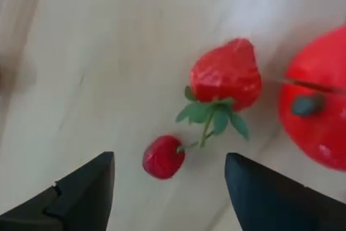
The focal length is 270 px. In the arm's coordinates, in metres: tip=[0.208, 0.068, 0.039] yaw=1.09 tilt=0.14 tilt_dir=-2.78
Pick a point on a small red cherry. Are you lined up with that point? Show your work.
Small red cherry: at (163, 156)
Where the gripper would land: (172, 133)
Offset right in the picture ~ -0.005 m
Offset up in the picture ~ -0.010 m
Picture right, in the arm's axes = (cos(yaw), sin(yaw)) = (cos(1.09), sin(1.09)) = (0.462, 0.887)
Picture up, in the arm's axes = (-sin(yaw), cos(yaw)) = (-0.887, 0.462)
Move = offset right * picture right + offset up * picture up = -0.005 * (0.462, 0.887) + (-0.010) * (-0.887, 0.462) = (0.007, -0.009) m
Goal = tip + move = (0.208, 0.068) + (0.007, -0.009) = (0.215, 0.059) m
Length of the move = sqrt(0.007**2 + (-0.009)**2) = 0.011 m
Lined up (within 0.02 m)? 0.011 < 0.02, so yes
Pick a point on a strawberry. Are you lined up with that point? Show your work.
Strawberry: at (225, 73)
Where the gripper would land: (172, 133)
Offset right in the picture ~ 0.021 m
Offset up in the picture ~ 0.035 m
Picture right, in the arm's axes = (cos(yaw), sin(yaw)) = (cos(1.09), sin(1.09)) = (0.462, 0.887)
Picture up, in the arm's axes = (-sin(yaw), cos(yaw)) = (-0.887, 0.462)
Move = offset right * picture right + offset up * picture up = 0.021 * (0.462, 0.887) + 0.035 * (-0.887, 0.462) = (-0.021, 0.035) m
Goal = tip + move = (0.208, 0.068) + (-0.021, 0.035) = (0.187, 0.103) m
Length of the move = sqrt((-0.021)**2 + 0.035**2) = 0.041 m
Lined up (within 0.02 m)? 0.041 >= 0.02, so no
